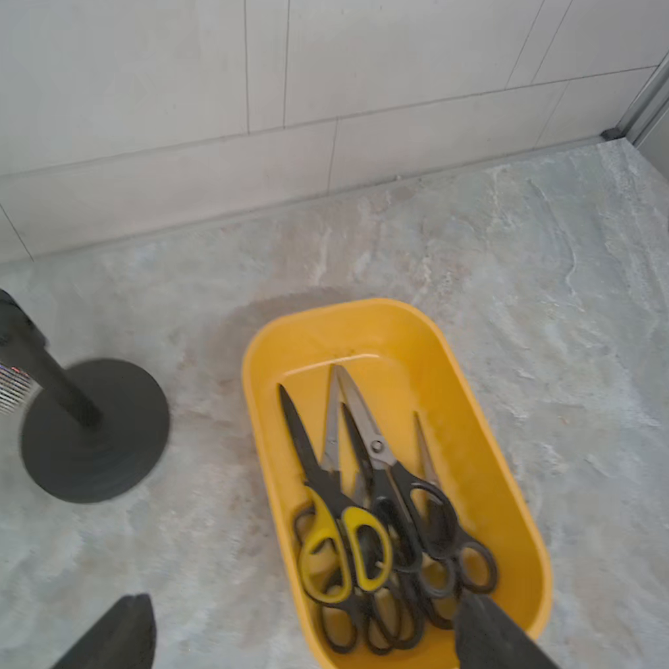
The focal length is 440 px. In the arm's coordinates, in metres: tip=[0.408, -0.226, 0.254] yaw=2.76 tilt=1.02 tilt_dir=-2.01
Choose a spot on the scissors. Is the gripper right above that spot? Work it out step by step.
Scissors: pixel (353, 529)
Where the gripper would land: (283, 626)
Gap right in the image ≈ 0.048 m
Gap up in the image ≈ 0.056 m
Image right, in the arm's axes = (cos(yaw), sin(yaw)) = (cos(2.76), sin(2.76)) = (-0.928, 0.372)
Image up, in the arm's axes = (-sin(yaw), cos(yaw)) = (-0.372, -0.928)
Move = gap right · image right + gap up · image up = 0.048 · (-0.928, 0.372) + 0.056 · (-0.372, -0.928) = (-0.065, -0.034) m
Goal = tip + move = (0.408, -0.226) + (-0.065, -0.034) = (0.343, -0.260) m
Length of the move = √((-0.065)² + (-0.034)²) = 0.073 m
Lined up (within 0.02 m)? 0.073 ≥ 0.02, so no
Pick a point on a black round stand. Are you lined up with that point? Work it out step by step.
Black round stand: pixel (85, 465)
Where the gripper would land: (283, 626)
Gap right in the image ≈ -0.146 m
Gap up in the image ≈ 0.095 m
Image right, in the arm's axes = (cos(yaw), sin(yaw)) = (cos(2.76), sin(2.76)) = (-0.928, 0.372)
Image up, in the arm's axes = (-sin(yaw), cos(yaw)) = (-0.372, -0.928)
Move = gap right · image right + gap up · image up = -0.146 · (-0.928, 0.372) + 0.095 · (-0.372, -0.928) = (0.100, -0.142) m
Goal = tip + move = (0.408, -0.226) + (0.100, -0.142) = (0.508, -0.368) m
Length of the move = √(0.100² + (-0.142)²) = 0.174 m
Lined up (within 0.02 m)? 0.174 ≥ 0.02, so no
